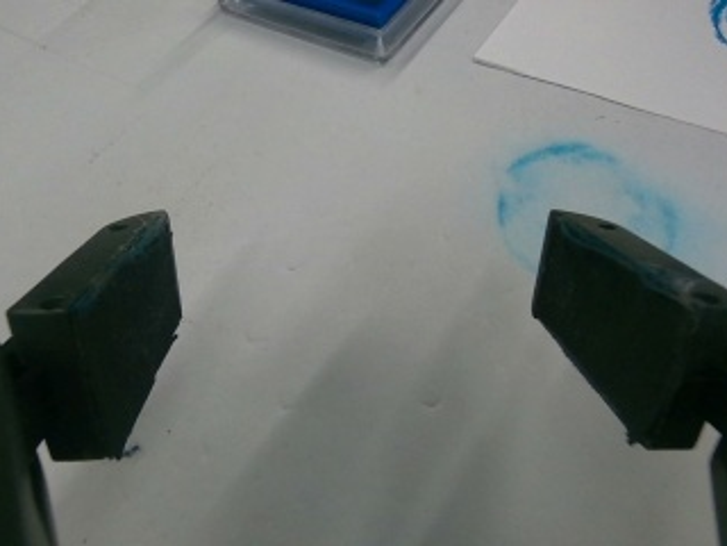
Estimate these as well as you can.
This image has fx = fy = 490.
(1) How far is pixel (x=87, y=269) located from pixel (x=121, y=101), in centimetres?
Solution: 14.6 cm
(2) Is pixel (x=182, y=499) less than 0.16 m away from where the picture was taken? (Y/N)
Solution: Y
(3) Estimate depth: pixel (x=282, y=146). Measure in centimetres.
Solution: It's 16.9 cm away.
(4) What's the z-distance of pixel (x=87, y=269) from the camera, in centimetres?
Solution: It's 7.6 cm away.
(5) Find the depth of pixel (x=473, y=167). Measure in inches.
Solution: About 6.1 in.
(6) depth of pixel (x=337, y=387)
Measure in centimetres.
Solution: That's 12.5 cm.
